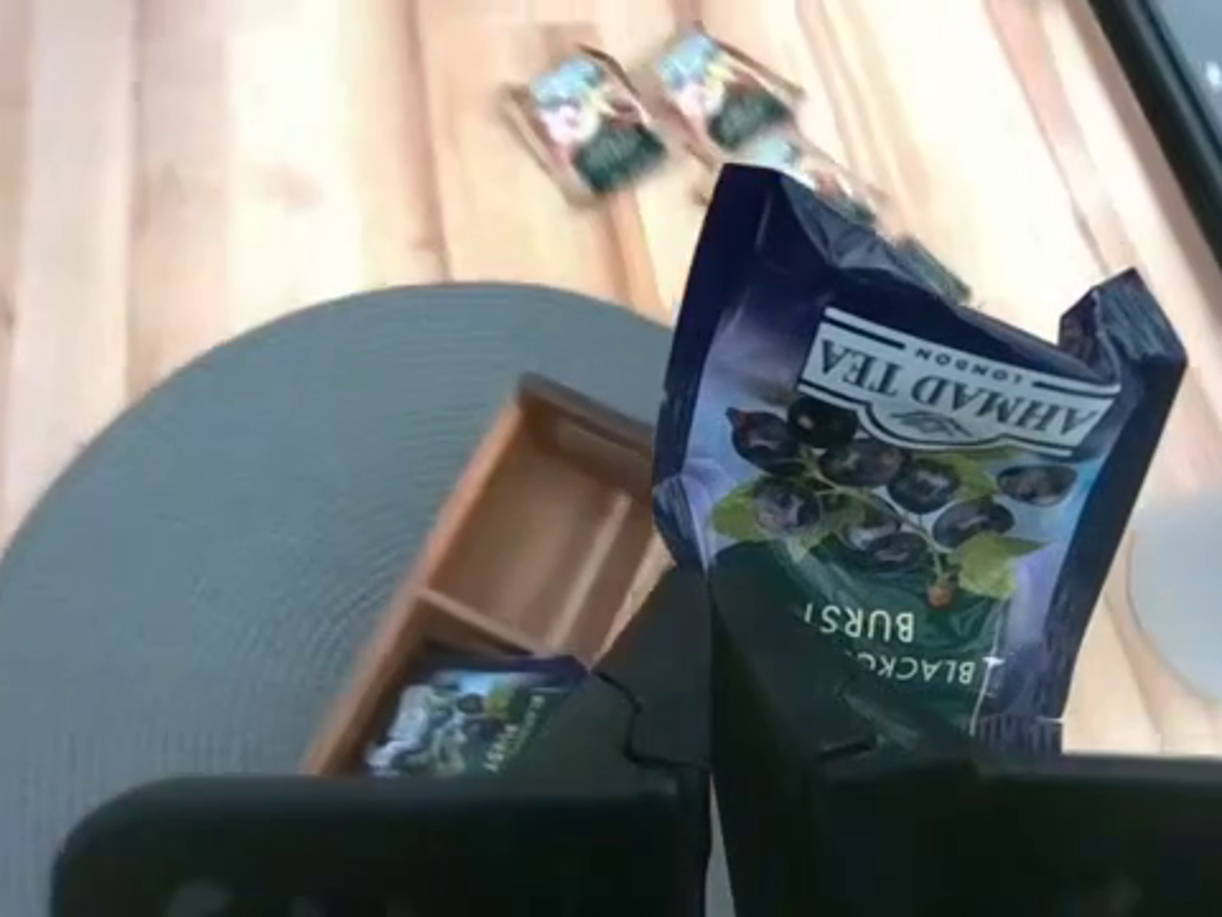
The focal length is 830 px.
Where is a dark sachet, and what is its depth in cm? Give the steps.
Pixel: (905, 449)
Opposite edges: (669, 377), (1123, 528)
Size in pixels = √((1123 - 669)² + (528 - 377)²) = 478 px
Actual size ≈ 6.8 cm
Depth = focal length · actual size / size in pixels = 830 · 6.8 / 478 = 11.8 cm
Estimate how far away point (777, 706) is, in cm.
6.9
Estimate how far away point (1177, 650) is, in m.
0.330
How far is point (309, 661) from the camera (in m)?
0.309
